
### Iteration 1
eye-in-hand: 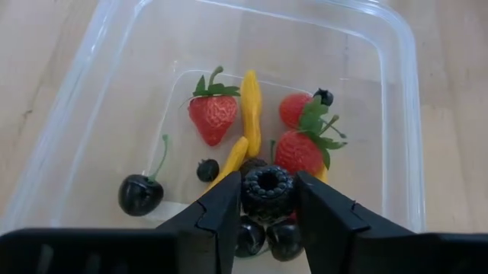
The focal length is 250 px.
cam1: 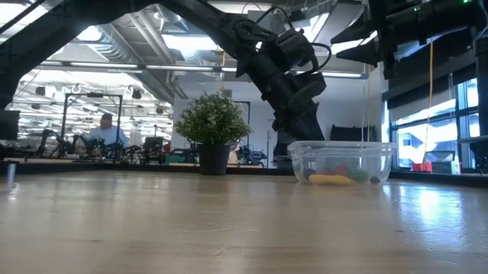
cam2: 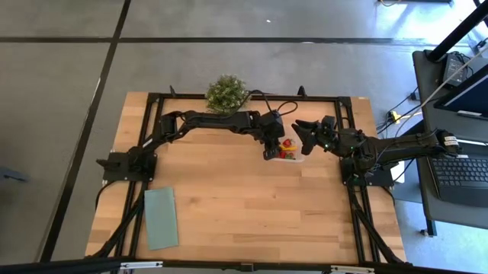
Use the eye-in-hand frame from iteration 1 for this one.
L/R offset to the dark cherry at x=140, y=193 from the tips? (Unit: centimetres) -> left by 7.2 centimeters

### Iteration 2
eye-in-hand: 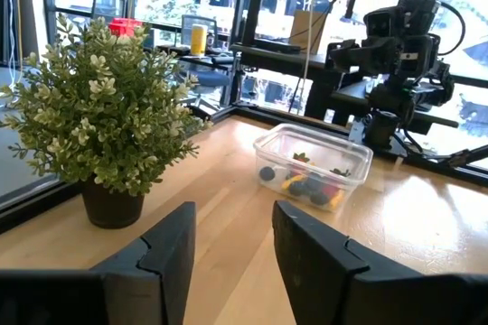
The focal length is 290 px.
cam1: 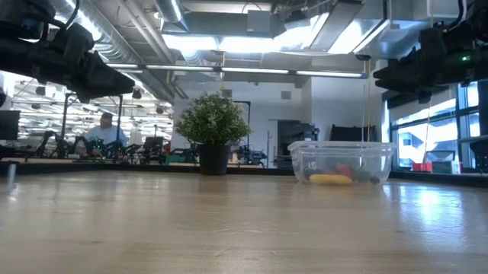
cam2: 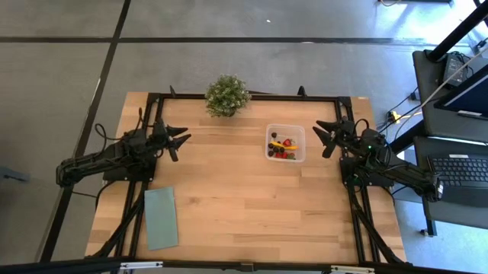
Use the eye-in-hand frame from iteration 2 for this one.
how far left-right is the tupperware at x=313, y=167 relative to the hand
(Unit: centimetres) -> right by 13.8 centimeters
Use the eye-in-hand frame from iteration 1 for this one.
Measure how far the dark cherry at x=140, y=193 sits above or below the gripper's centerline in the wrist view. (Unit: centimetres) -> down by 2.3 centimeters
